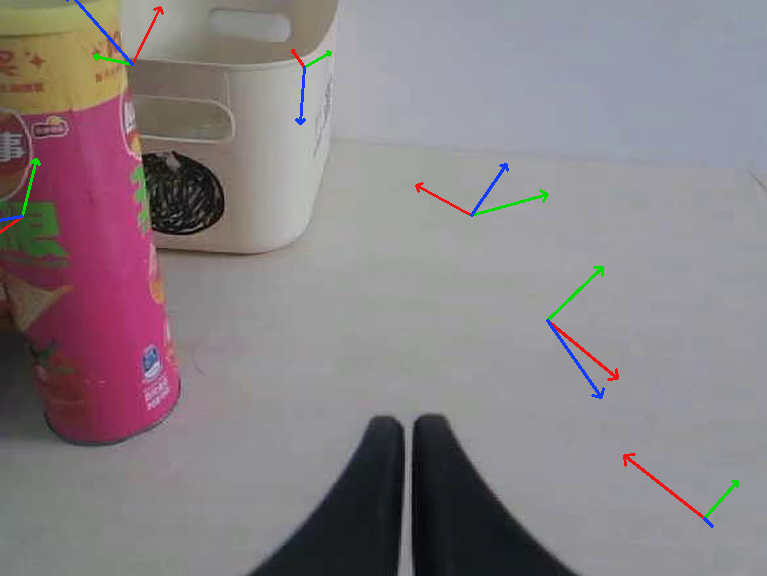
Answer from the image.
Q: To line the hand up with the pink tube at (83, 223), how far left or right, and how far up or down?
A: 0.130 metres to the left; 0.006 metres up
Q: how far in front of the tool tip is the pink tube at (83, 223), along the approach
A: 0.151 metres
